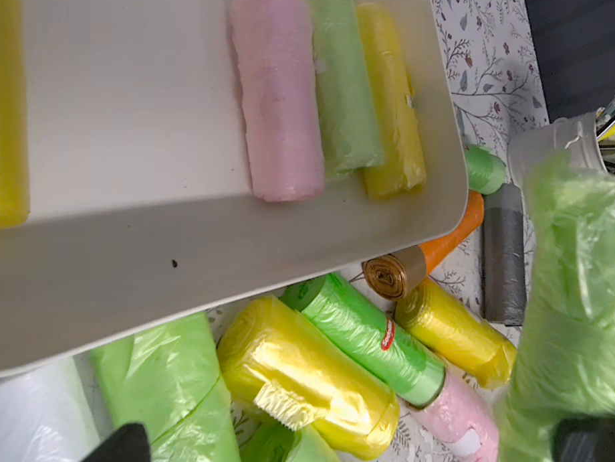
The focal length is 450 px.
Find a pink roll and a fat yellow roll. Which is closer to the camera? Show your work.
Pink roll: at (272, 28), depth ≈ 29.8 cm
Fat yellow roll: at (388, 179), depth ≈ 37.0 cm
Depths: 29.8 < 37.0
Closer: pink roll
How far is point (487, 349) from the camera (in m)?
0.41
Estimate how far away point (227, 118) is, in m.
0.32
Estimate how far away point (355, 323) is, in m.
0.32
